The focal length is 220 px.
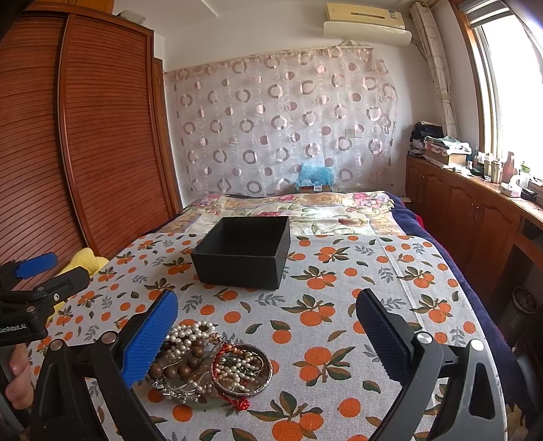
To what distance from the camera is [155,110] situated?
1.163 m

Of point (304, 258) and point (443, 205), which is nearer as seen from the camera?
point (304, 258)

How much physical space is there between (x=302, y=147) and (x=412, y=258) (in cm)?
191.7

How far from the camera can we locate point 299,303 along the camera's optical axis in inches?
10.56

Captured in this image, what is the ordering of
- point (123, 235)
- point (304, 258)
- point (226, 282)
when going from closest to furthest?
point (226, 282), point (304, 258), point (123, 235)

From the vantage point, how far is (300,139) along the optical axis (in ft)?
6.659

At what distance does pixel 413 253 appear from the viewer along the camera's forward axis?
12.83 inches

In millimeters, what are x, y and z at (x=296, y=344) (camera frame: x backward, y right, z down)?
(-210, 28, 135)

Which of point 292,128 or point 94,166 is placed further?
point 292,128

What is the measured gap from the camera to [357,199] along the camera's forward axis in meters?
1.380

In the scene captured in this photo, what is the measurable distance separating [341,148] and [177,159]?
5.767 feet

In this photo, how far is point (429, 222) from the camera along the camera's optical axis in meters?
1.523

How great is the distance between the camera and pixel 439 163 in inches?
52.02

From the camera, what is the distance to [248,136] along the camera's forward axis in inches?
81.17

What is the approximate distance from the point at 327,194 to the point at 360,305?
1413mm

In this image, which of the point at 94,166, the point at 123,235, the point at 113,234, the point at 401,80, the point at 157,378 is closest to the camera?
the point at 157,378

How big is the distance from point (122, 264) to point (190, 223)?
832mm

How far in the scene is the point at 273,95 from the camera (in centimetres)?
187.0

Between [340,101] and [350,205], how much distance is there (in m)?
1.152

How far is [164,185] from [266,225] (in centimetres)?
122.8

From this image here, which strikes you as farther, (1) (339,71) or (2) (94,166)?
(1) (339,71)

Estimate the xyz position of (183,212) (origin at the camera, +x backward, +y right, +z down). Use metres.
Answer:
(-1.419, -0.602, -0.058)

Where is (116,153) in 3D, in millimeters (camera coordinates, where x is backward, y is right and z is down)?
(-904, -813, -366)
